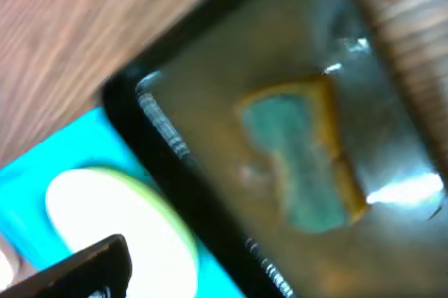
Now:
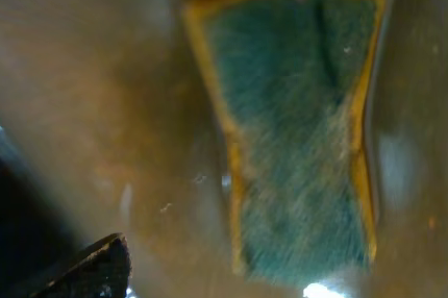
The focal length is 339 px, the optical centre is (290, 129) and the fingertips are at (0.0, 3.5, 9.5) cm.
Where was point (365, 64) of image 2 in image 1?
[321, 119]
